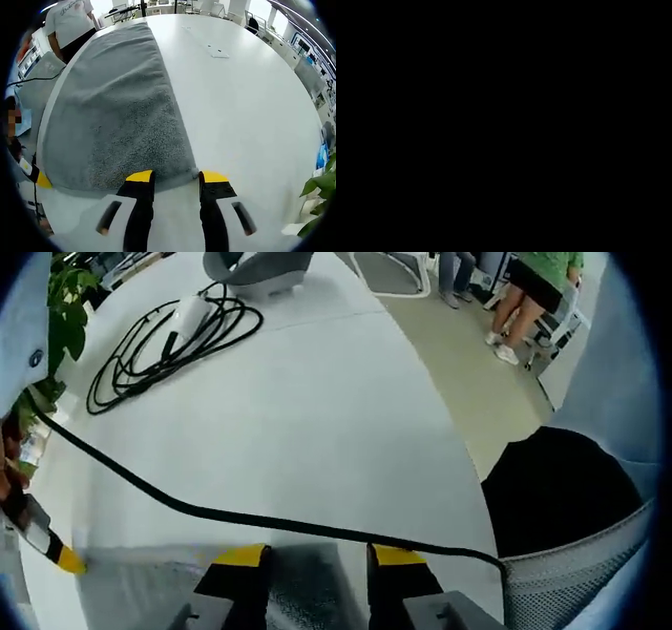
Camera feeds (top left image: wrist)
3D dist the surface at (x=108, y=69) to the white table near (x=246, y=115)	30.8cm
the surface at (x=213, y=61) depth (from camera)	21.8cm
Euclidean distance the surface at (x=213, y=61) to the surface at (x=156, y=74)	13.9cm
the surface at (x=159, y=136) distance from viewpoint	14.4cm
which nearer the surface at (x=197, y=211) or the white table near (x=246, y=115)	the surface at (x=197, y=211)
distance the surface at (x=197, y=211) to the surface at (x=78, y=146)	20.6cm
